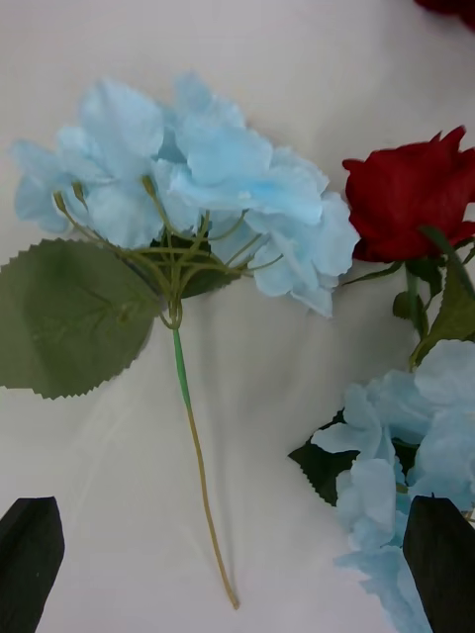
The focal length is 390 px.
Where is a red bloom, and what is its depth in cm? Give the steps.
Position in the image: (411, 209)
Endpoints: (406, 145), (421, 258)
Size in the image = √((421 - 406)² + (258 - 145)²) = 114 px
Actual size ≈ 6.1 cm
Depth = focal length × actual size / size in the image = 390 × 6.1 / 114 = 20.9 cm
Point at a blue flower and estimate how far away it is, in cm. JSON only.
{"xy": [188, 188], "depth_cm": 15.3}
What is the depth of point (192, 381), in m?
0.246
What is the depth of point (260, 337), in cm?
24.9
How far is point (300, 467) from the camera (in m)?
0.257
